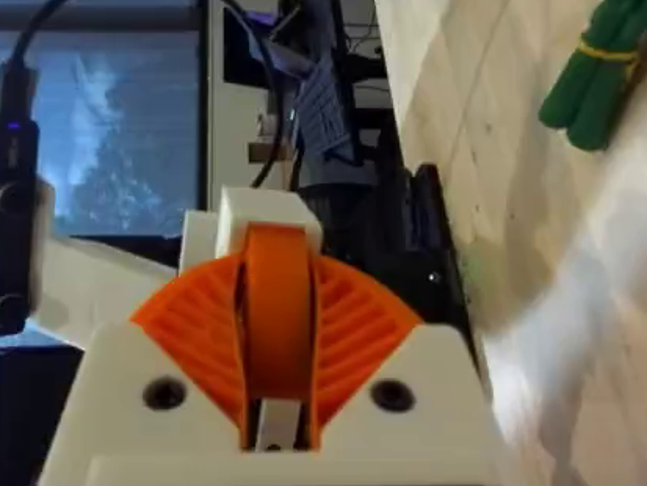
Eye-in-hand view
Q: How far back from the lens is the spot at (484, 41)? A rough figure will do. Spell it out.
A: thirty-six centimetres
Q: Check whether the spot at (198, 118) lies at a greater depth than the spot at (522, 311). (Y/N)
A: Y
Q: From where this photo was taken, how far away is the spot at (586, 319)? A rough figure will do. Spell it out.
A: twenty-eight centimetres
